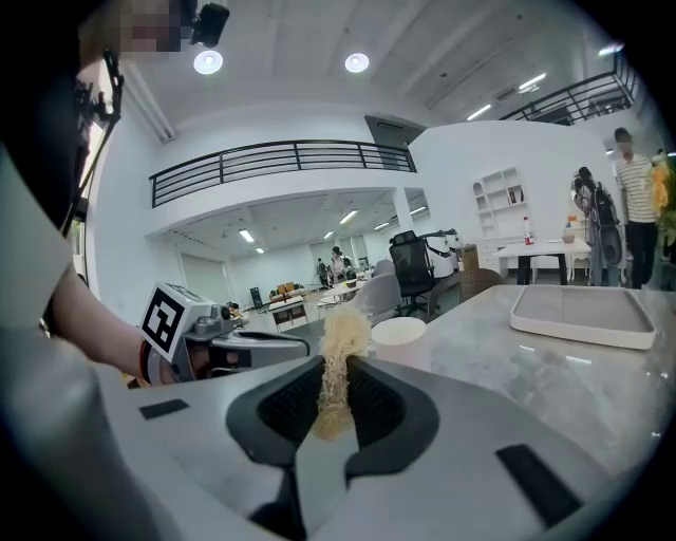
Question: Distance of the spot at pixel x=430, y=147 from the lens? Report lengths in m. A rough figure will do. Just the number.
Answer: 2.8

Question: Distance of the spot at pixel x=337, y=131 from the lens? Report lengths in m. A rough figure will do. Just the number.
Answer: 3.0

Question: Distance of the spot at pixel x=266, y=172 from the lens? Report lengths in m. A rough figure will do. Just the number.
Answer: 2.6

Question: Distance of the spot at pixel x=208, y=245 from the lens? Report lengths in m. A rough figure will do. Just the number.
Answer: 4.1

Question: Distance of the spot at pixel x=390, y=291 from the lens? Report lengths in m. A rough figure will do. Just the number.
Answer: 1.1

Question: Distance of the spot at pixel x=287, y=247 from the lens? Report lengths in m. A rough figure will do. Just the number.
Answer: 6.1

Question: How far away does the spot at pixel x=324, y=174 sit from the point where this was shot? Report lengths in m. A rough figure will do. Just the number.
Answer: 2.7

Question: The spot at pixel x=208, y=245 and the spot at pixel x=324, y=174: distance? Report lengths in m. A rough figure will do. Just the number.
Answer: 4.1

